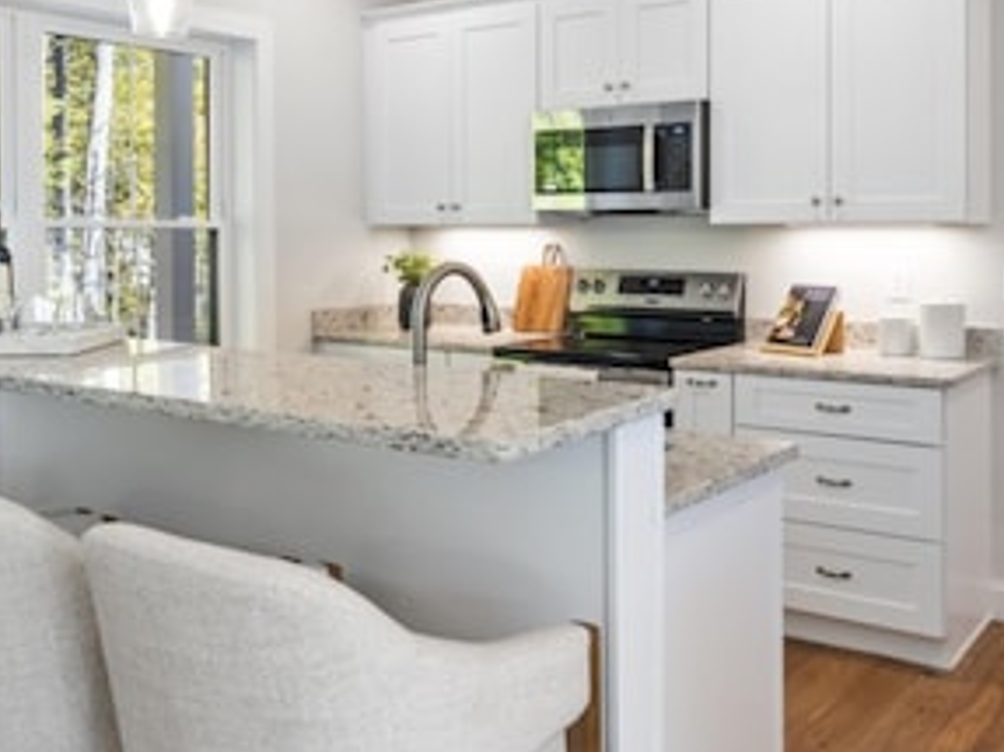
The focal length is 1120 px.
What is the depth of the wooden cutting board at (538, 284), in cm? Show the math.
Opposite edges: (550, 242), (536, 335)
Actual span ≈ 40.2 cm
Apparent span = √((550 - 536)² + (335 - 242)²) = 94 px
Distance = focal length × actual span / apparent span = 1120 × 40.2 / 94 = 479.0 cm
